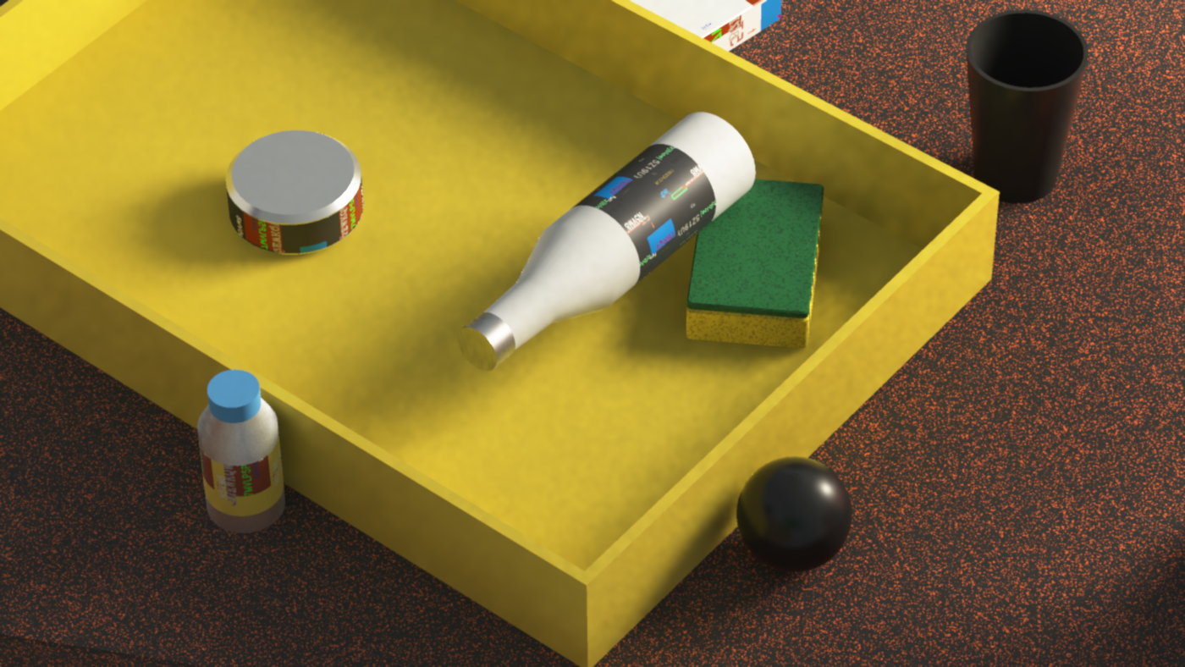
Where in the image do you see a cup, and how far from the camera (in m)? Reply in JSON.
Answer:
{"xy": [1022, 100], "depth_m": 2.392}

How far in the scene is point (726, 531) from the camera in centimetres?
227.4

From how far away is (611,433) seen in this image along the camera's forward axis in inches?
91.75

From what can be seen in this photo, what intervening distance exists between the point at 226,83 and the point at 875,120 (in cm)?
42.5

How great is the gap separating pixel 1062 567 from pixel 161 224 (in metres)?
0.616

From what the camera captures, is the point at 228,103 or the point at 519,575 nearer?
the point at 519,575

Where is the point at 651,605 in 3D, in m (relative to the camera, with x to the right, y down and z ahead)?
(0.034, 0.156, 2.236)

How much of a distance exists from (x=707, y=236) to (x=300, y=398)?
0.270m

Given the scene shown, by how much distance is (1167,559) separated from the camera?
2.261m

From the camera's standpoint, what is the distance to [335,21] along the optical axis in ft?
8.507

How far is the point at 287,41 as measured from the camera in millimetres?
2579

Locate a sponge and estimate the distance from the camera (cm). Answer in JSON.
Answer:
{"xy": [757, 267], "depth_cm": 238.1}

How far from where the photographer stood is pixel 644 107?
2.531 meters

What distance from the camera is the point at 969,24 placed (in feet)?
8.494

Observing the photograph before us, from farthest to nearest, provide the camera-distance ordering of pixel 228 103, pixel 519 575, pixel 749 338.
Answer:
pixel 228 103, pixel 749 338, pixel 519 575

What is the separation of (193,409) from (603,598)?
305mm

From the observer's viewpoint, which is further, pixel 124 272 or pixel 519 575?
pixel 124 272

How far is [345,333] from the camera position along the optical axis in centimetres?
239.1

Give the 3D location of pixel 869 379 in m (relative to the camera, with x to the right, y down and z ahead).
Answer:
(0.167, 0.028, 2.341)
